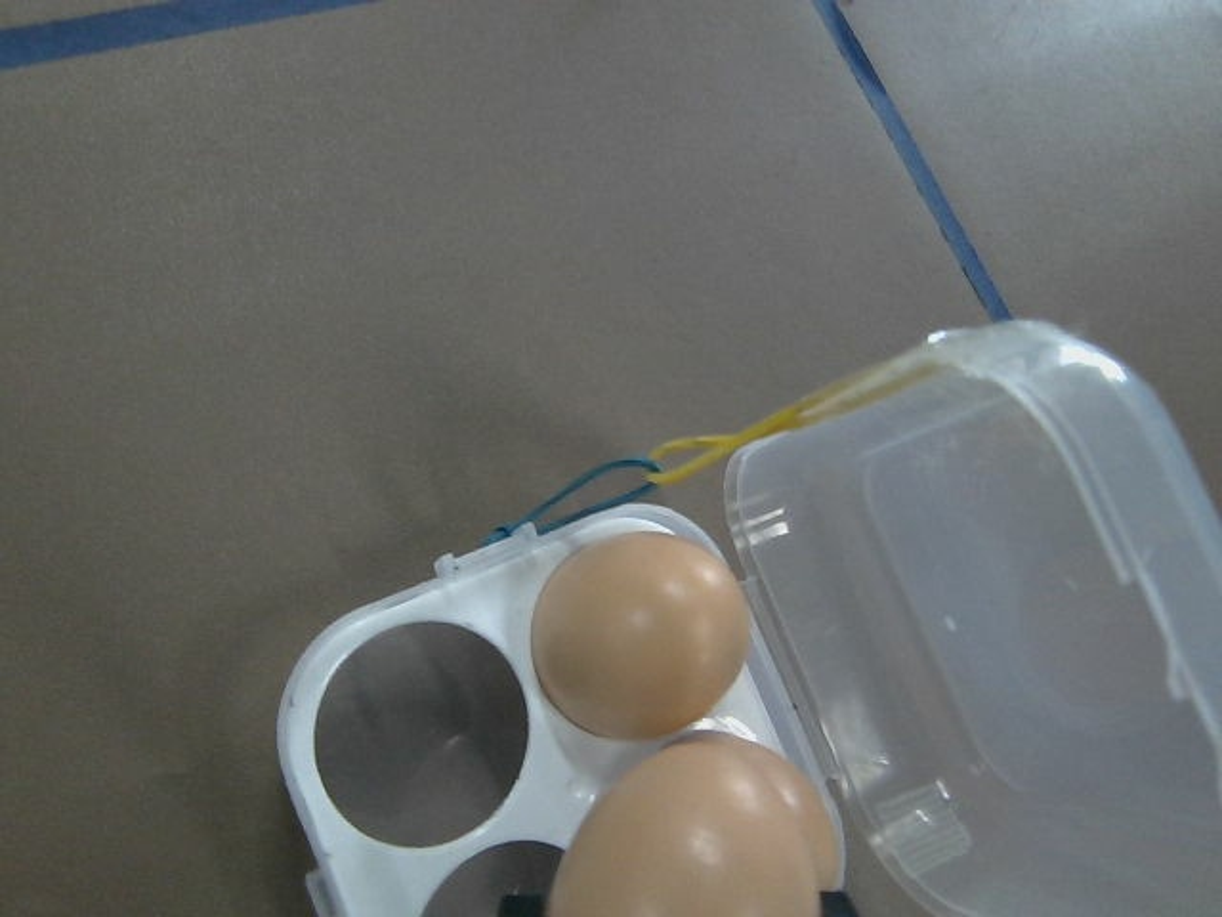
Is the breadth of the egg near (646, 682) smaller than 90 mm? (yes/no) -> yes
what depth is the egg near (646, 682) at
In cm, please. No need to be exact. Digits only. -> 18
